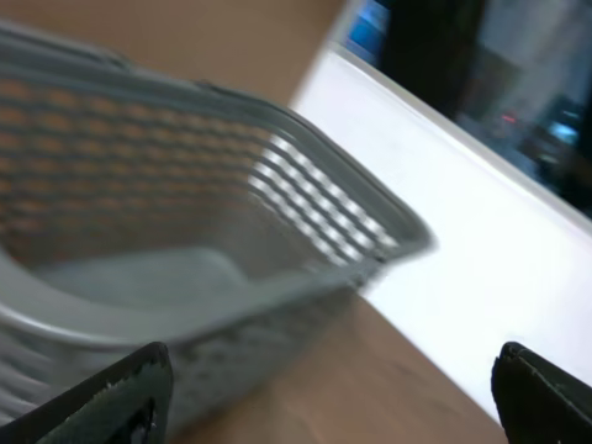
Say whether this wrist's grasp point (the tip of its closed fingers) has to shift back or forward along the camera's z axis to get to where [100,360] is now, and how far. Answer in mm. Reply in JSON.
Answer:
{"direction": "forward", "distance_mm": 83}

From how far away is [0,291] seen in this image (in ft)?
0.48

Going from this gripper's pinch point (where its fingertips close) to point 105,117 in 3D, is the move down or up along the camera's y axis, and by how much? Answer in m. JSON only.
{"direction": "up", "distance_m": 0.132}

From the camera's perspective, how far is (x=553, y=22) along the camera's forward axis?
628 millimetres

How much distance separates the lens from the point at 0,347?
0.18m

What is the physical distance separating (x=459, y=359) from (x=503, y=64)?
1.793 feet

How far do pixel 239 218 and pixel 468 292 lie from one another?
1.430ft

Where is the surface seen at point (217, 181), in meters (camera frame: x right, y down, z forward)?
(-0.105, -0.054, 0.555)

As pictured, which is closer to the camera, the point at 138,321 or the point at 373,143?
the point at 138,321

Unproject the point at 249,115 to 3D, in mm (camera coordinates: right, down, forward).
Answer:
(-58, -135, 515)

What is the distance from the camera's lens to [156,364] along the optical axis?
0.09 meters

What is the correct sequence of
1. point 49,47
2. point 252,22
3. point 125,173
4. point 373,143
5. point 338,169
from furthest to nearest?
point 373,143 → point 252,22 → point 338,169 → point 125,173 → point 49,47

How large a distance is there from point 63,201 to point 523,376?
1.462ft

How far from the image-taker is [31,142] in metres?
0.36

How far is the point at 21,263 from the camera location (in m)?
0.43

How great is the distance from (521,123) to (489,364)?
1.445ft

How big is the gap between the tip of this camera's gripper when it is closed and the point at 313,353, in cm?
55.5

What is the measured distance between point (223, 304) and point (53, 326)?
7.3 cm

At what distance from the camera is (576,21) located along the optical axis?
0.61 metres

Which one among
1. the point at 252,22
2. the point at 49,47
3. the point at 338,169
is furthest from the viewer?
the point at 252,22

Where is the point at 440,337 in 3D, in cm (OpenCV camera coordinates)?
(28.0, 22.3, 75.2)

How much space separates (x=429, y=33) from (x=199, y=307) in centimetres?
72.7

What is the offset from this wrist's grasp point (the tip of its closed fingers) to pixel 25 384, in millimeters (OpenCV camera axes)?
(-134, 43, 103)

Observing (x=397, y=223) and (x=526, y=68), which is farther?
(x=526, y=68)

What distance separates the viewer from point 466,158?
68.5 centimetres

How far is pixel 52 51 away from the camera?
33.2 centimetres

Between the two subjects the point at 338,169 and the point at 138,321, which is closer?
the point at 138,321
